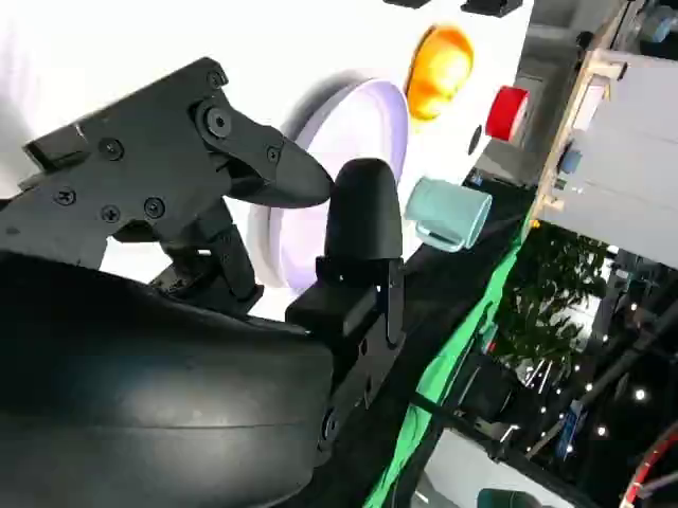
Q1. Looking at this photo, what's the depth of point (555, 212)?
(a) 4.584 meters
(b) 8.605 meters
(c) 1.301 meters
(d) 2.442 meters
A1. d

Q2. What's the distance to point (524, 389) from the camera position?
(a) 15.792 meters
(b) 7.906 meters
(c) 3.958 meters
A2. c

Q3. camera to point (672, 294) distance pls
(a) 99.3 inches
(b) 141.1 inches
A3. b

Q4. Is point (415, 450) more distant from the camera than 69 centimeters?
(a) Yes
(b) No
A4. a

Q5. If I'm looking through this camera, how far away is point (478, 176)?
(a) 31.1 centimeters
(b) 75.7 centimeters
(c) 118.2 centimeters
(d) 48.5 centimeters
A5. c

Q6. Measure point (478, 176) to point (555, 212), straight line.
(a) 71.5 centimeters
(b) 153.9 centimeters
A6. b

